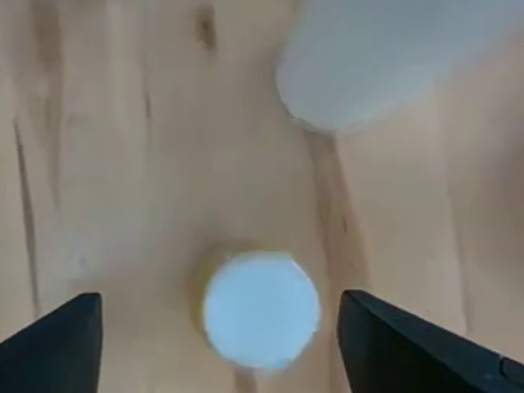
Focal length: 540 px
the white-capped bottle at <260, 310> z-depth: 12.4 centimetres
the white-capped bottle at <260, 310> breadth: 2.9 centimetres
